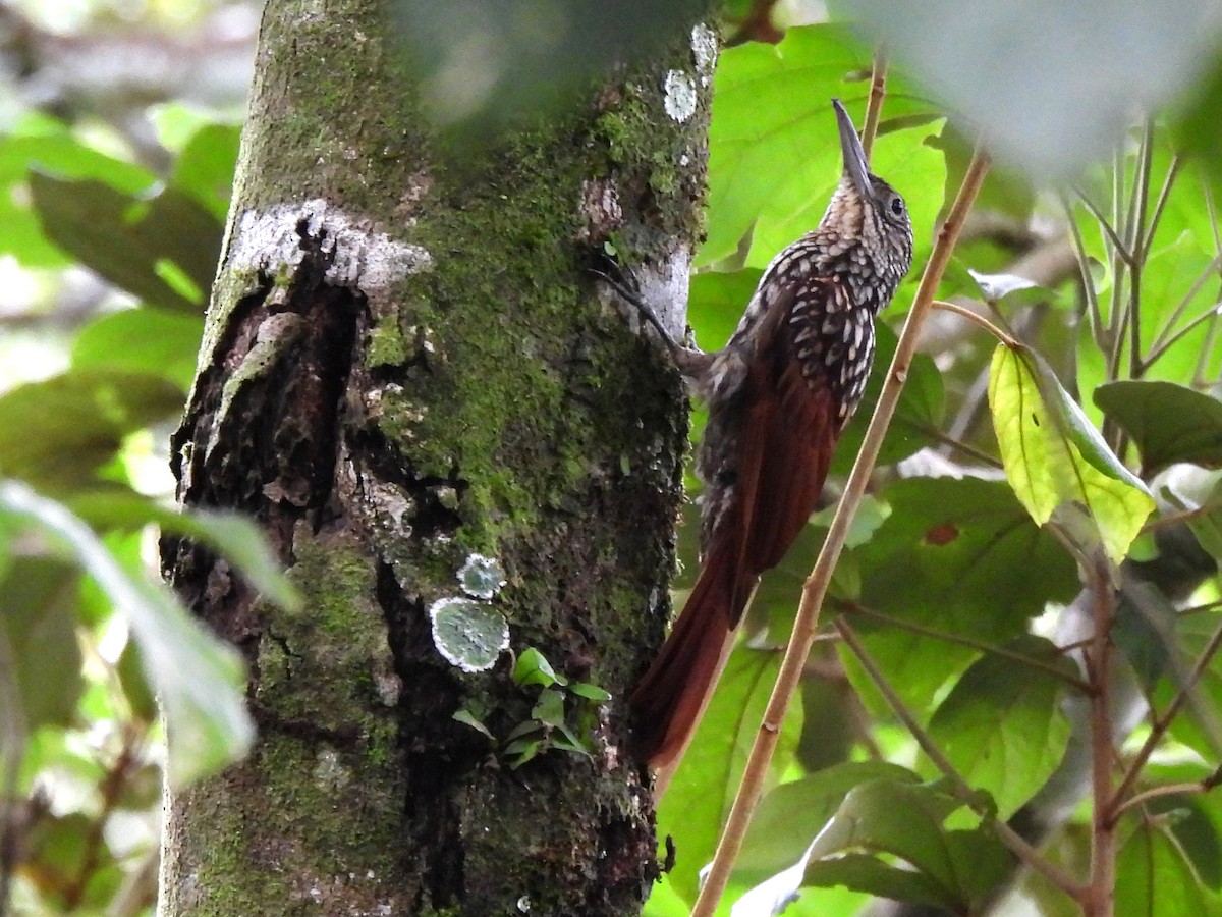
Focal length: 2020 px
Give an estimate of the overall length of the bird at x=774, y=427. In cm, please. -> 26.5
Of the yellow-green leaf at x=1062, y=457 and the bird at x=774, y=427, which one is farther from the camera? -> bird
